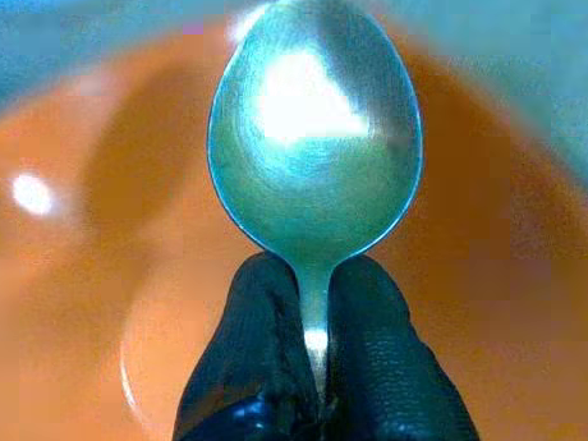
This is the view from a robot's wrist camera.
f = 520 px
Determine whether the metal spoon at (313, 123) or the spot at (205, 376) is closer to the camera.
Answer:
The spot at (205, 376)
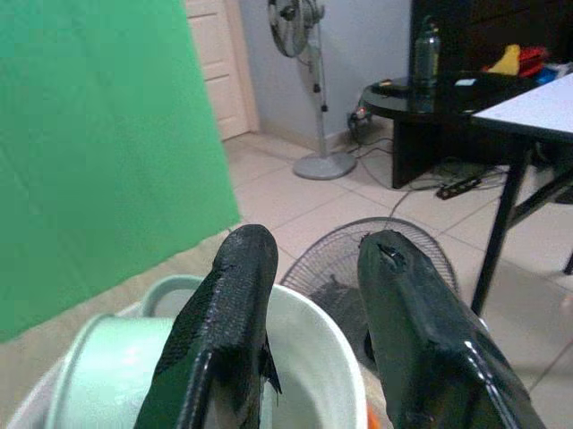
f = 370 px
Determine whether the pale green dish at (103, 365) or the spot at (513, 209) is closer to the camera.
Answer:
The pale green dish at (103, 365)
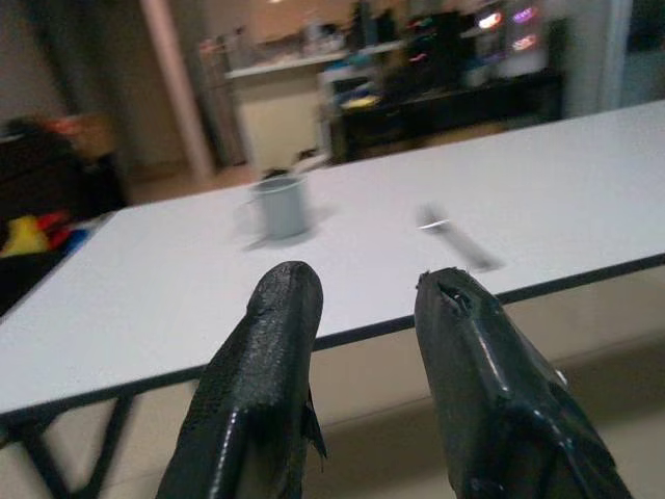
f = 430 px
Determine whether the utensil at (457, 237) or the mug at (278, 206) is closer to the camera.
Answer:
The utensil
